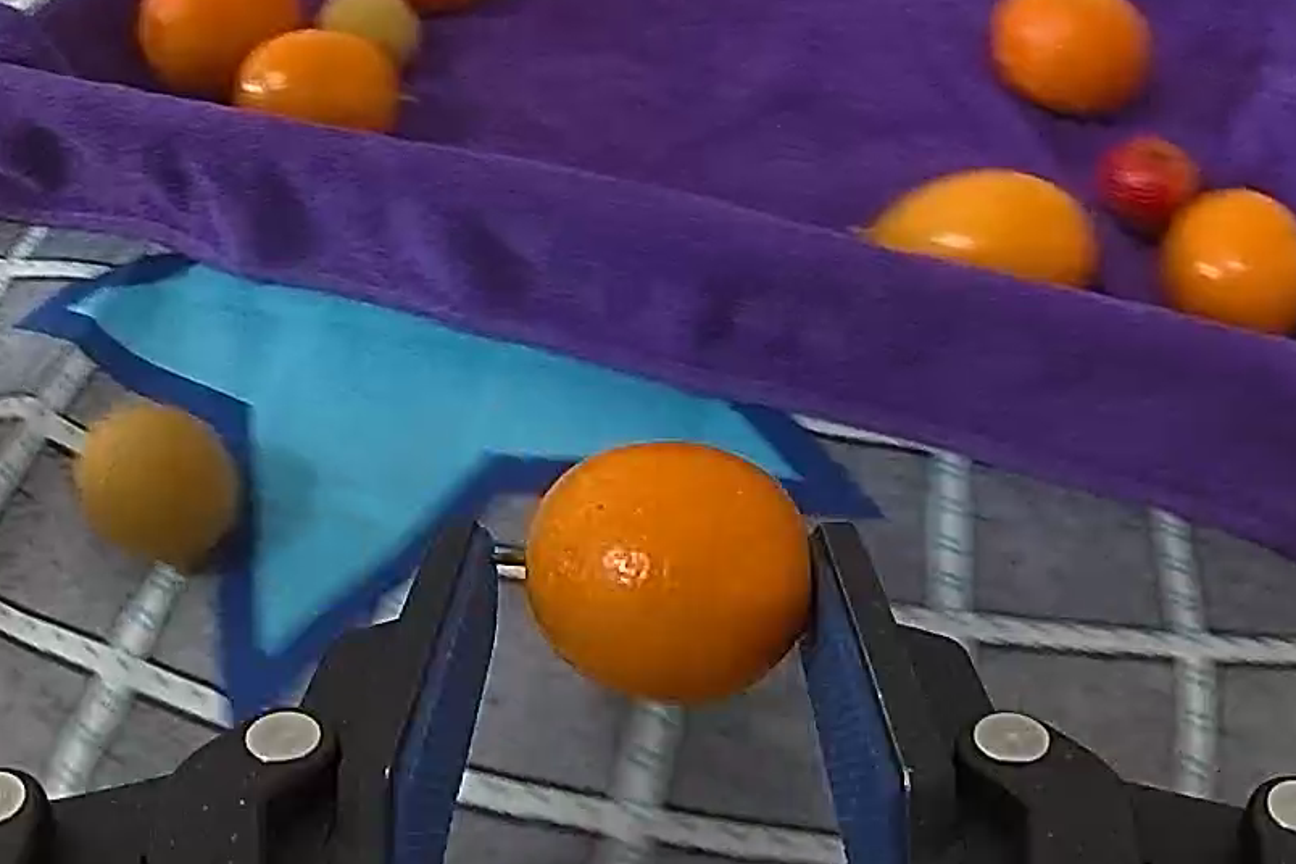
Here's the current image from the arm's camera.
Which side of the small red fruit near 1145,179 is the orange mandarin on in the image, left or right?
left
If someone slid the small red fruit near 1145,179 over to the orange mandarin, would it travel up or down in the frame?
down
Which way in the image, up or down, should the robot move the purple towel tray near 629,249 to put it at the orange mandarin?
down
